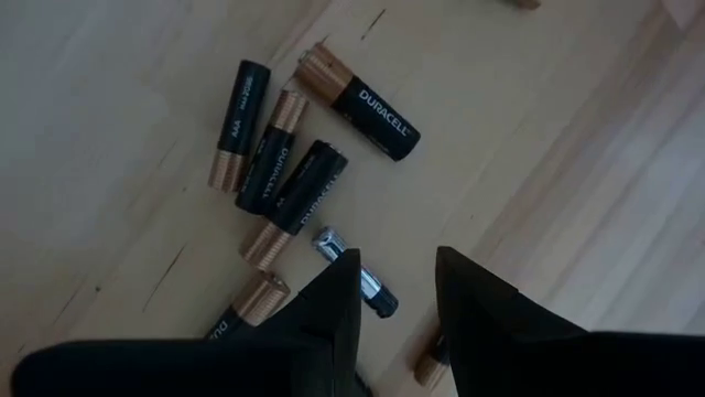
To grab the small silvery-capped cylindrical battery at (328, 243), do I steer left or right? left
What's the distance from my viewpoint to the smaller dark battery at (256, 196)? 4.7 in
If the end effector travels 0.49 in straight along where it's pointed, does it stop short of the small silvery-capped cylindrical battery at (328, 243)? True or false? true
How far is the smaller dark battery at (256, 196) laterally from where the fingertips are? 1.7 in left
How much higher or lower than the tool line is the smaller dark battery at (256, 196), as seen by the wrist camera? 0.6 in up
